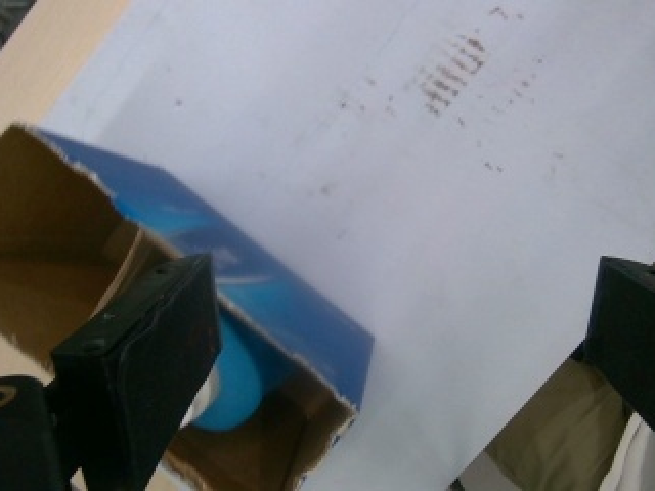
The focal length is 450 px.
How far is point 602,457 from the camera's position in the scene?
1.411 feet

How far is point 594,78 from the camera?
1.179 feet

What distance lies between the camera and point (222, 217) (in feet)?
1.32

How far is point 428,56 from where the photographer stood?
1.240 feet

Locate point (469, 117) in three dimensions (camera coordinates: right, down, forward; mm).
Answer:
(123, -110, 375)

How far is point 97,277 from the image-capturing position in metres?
0.38

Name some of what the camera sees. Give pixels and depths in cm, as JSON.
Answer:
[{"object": "bottle", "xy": [232, 383], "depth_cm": 23.4}, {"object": "box", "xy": [273, 307], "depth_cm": 27.9}]

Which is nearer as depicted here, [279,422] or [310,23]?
[279,422]

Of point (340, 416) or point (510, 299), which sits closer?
point (340, 416)

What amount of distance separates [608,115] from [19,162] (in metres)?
0.43

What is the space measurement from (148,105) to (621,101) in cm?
41.5

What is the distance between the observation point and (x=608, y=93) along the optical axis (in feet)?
1.18

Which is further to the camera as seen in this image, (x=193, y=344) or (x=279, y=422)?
(x=279, y=422)

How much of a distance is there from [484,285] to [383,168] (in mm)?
135

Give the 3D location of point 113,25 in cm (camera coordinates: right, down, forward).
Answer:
(-19.4, -20.1, 41.8)

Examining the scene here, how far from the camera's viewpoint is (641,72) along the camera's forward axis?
0.35 m

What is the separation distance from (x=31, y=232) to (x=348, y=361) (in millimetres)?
241

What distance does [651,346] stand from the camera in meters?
0.07
